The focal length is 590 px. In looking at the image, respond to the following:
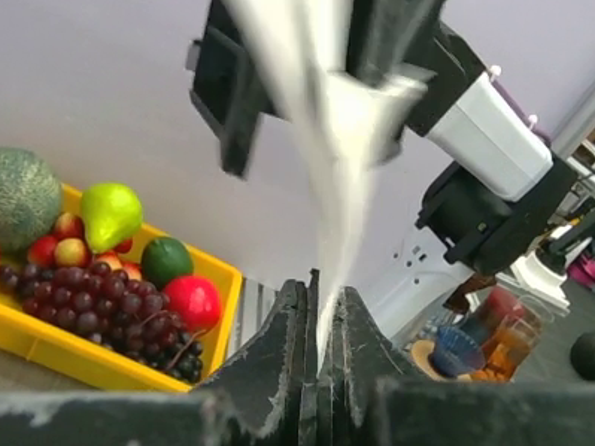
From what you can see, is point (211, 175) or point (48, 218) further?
point (211, 175)

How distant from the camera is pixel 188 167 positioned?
2.673ft

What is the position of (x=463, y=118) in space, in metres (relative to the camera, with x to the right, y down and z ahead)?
(0.112, -0.070, 0.388)

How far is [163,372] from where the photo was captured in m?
0.637

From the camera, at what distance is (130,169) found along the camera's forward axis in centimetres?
81.2

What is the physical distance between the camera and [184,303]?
719mm

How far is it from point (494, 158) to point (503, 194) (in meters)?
0.050

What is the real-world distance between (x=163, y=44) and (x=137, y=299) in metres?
0.318

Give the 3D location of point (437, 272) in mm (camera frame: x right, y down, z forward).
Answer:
(128, 45, 529)

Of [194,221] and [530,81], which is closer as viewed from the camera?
[530,81]

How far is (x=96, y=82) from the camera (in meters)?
0.749

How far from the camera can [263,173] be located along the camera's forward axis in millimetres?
826

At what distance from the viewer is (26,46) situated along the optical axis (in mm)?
725

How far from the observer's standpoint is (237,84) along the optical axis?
189 mm

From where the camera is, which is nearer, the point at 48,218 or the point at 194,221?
the point at 48,218

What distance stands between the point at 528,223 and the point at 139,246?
0.495 m

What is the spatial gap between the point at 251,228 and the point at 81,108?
28.2 cm
